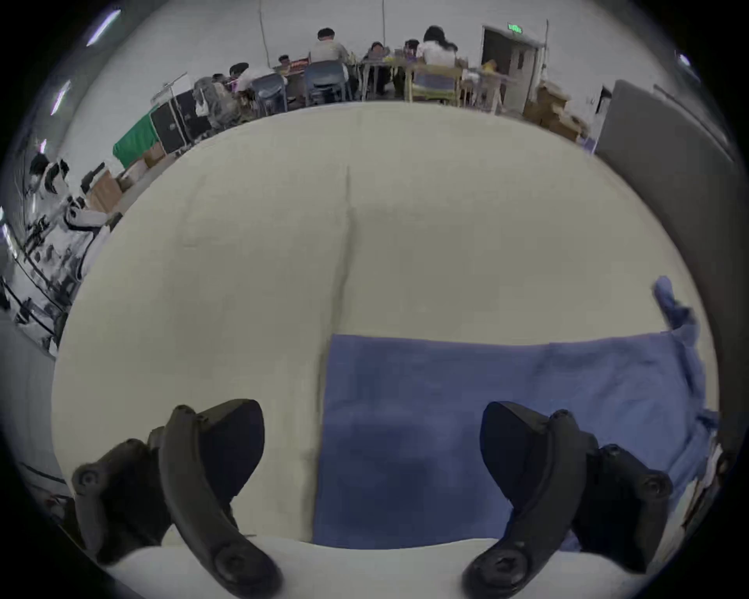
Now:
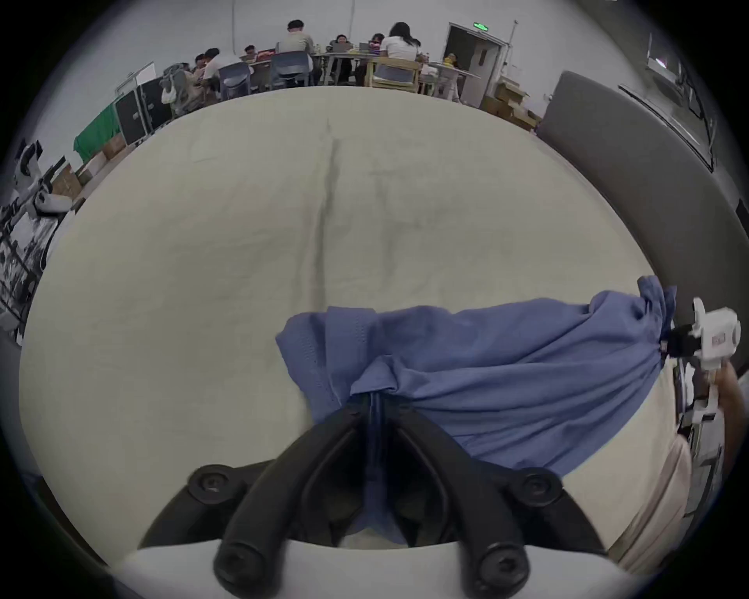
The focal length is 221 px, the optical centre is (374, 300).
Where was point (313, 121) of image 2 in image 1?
[329, 176]
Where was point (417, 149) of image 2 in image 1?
[467, 234]
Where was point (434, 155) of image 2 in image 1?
[492, 242]
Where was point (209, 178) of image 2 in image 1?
[202, 295]
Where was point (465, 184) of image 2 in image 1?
[532, 313]
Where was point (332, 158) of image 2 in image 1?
[341, 278]
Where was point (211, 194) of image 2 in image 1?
[202, 334]
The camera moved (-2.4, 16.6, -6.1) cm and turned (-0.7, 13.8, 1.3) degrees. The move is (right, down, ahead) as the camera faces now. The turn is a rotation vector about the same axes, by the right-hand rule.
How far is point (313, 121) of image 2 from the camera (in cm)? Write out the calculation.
In image 1: (329, 176)
Lens distortion: too large to triangulate
Depth by eye ~ 33.9 cm
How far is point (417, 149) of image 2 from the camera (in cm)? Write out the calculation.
In image 1: (467, 234)
Lens distortion: too large to triangulate
Depth by eye ~ 29.9 cm
